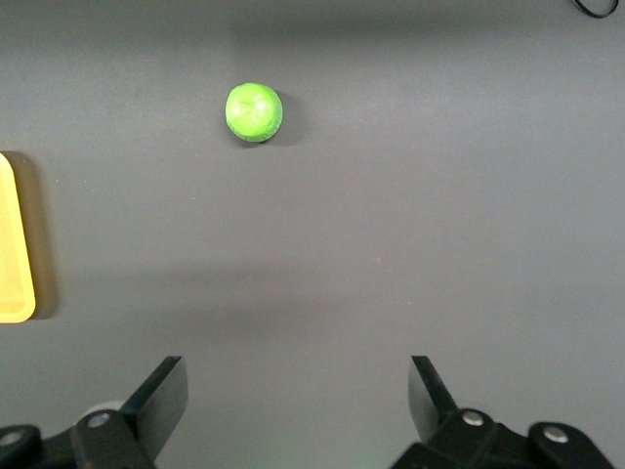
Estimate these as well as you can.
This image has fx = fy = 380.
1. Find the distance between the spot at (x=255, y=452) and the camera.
25.5 in
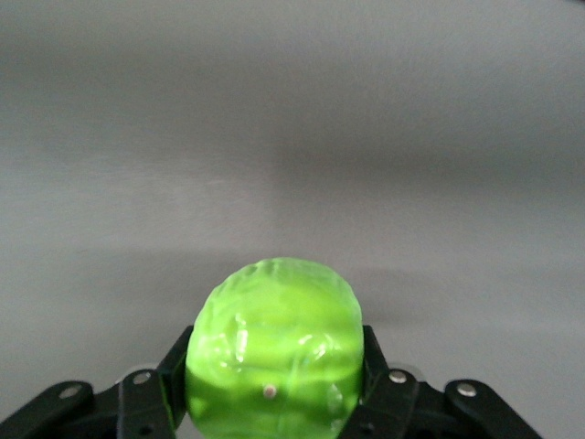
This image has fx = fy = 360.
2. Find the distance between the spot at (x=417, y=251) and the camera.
9.5 in
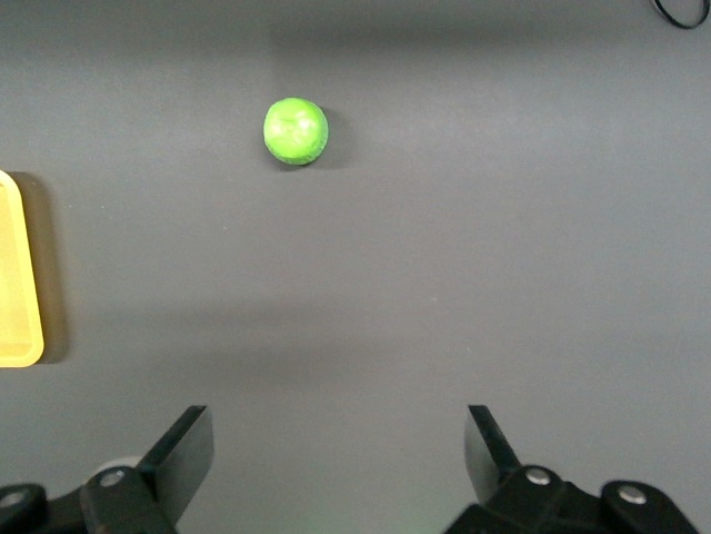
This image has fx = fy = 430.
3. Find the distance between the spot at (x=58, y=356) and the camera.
23.7 in
